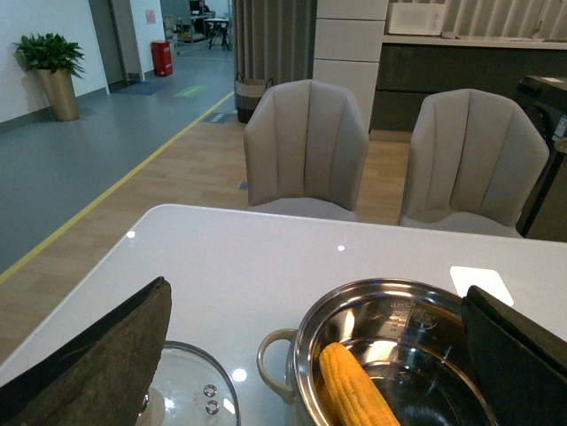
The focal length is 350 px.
Estimate, in the real 3D scene, the distance from the point at (x=366, y=331) to the corn at (x=354, y=386). (in inches) Format: JSON -> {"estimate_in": 4}
I need to know which of the point at (x=337, y=243) and the point at (x=289, y=396) is farther from the camera. Format: JSON -> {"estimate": "point at (x=337, y=243)"}
The point at (x=198, y=411) or the corn at (x=354, y=386), which one's closer? Format: JSON -> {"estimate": "corn at (x=354, y=386)"}
Give the depth of the point at (x=91, y=279) relative to the camera. (in inches) Format: JSON -> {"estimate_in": 25}
